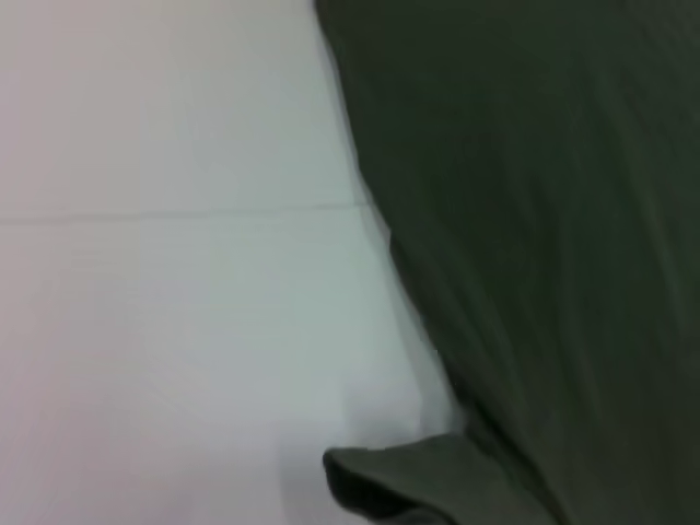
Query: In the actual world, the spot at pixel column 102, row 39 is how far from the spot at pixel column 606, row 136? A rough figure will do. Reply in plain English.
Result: The distance separating the spot at pixel column 102, row 39 and the spot at pixel column 606, row 136 is roughly 340 millimeters.
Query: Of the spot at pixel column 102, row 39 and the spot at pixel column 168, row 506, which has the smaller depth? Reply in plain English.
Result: Measured from the camera, the closer of the spot at pixel column 102, row 39 and the spot at pixel column 168, row 506 is the spot at pixel column 168, row 506.
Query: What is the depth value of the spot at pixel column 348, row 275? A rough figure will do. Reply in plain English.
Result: The distance from the camera to the spot at pixel column 348, row 275 is 370 millimeters.
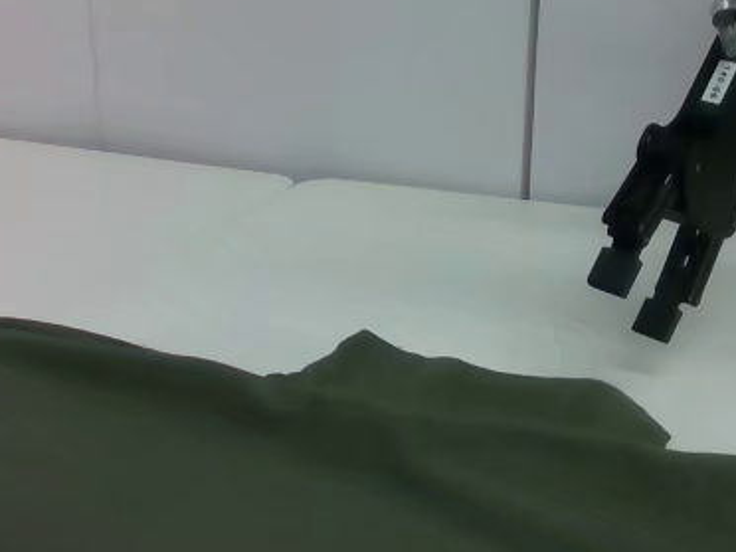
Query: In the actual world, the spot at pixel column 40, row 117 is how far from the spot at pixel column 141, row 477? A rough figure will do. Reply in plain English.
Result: The distance separating the spot at pixel column 40, row 117 and the spot at pixel column 141, row 477 is roughly 596 millimeters.
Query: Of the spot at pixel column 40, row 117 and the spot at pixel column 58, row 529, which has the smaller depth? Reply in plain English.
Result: Measured from the camera, the closer of the spot at pixel column 40, row 117 and the spot at pixel column 58, row 529 is the spot at pixel column 58, row 529.
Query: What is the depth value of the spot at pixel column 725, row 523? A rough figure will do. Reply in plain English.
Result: The distance from the camera to the spot at pixel column 725, row 523 is 446 millimeters.
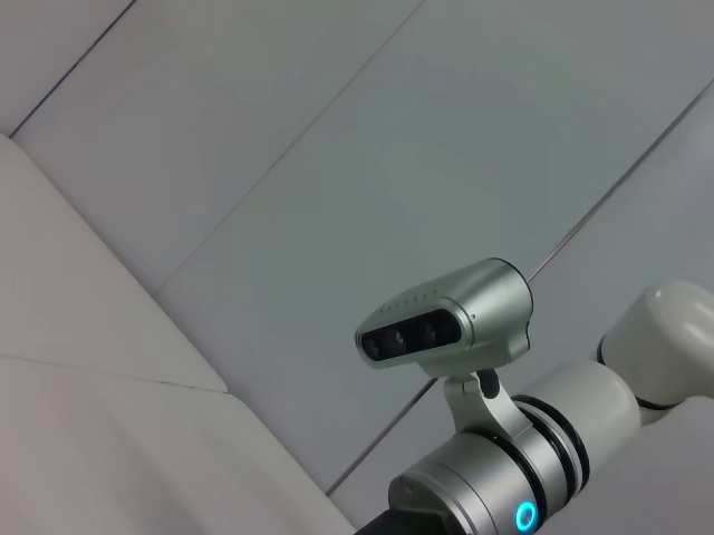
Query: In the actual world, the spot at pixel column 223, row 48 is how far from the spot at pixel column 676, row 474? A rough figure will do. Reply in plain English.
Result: The distance separating the spot at pixel column 223, row 48 and the spot at pixel column 676, row 474 is roughly 790 millimeters.
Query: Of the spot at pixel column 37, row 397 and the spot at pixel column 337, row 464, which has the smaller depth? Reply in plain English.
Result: Measured from the camera, the closer of the spot at pixel column 37, row 397 and the spot at pixel column 337, row 464 is the spot at pixel column 37, row 397.
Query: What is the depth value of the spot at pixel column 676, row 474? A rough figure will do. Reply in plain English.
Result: The distance from the camera to the spot at pixel column 676, row 474 is 723 millimeters.
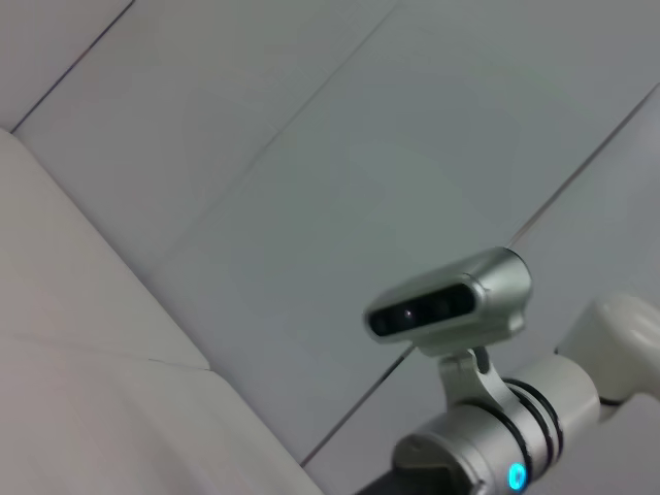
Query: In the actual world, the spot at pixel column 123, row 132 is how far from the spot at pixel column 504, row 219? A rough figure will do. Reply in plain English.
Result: The distance separating the spot at pixel column 123, row 132 and the spot at pixel column 504, row 219 is roughly 596 millimeters.
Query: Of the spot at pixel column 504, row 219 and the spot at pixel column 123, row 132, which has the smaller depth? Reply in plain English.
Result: Measured from the camera, the closer of the spot at pixel column 504, row 219 and the spot at pixel column 123, row 132 is the spot at pixel column 504, row 219.
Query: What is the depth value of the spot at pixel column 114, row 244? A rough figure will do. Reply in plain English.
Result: The distance from the camera to the spot at pixel column 114, row 244 is 959 millimeters.
